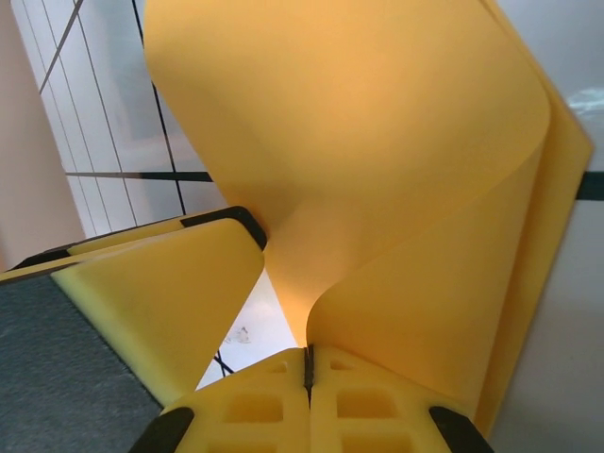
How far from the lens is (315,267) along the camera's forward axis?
0.11 metres

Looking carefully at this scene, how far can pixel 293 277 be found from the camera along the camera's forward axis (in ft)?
0.38

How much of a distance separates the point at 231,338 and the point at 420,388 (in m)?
0.12

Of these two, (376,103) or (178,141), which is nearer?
(376,103)

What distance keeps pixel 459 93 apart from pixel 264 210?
69 mm

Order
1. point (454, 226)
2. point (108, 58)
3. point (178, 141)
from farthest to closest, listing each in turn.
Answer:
point (108, 58), point (178, 141), point (454, 226)

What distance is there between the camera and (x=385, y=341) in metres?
0.08

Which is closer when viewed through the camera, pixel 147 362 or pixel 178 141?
pixel 147 362

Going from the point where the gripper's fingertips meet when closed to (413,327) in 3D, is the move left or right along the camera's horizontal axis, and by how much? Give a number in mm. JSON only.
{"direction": "right", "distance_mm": 21}

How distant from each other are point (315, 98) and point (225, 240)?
1.52 inches

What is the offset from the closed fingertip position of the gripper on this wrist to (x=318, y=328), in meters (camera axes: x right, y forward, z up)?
(0.002, 0.002, 0.009)

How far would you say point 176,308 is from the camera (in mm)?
75

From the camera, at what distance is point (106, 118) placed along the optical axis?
0.24 metres

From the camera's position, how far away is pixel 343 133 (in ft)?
0.27

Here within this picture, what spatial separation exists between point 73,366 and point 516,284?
0.262 ft

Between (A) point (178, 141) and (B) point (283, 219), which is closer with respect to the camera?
(B) point (283, 219)

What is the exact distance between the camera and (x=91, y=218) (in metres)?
0.42

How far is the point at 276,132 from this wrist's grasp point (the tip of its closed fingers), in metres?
0.06

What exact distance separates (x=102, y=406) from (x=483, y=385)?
2.89 inches

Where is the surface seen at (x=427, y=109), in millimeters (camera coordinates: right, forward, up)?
(22, 65, 21)

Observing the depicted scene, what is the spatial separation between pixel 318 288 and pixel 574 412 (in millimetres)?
63

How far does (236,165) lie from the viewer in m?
0.12

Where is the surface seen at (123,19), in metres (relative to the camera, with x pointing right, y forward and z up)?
(-0.080, 0.166, 0.095)

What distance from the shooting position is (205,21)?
4.27 inches

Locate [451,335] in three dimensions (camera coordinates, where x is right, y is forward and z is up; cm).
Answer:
(2.9, 7.3, -2.1)

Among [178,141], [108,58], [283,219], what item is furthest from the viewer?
[108,58]

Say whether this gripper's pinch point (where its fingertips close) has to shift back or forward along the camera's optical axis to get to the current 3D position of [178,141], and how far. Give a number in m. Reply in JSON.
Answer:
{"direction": "forward", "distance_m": 0.063}
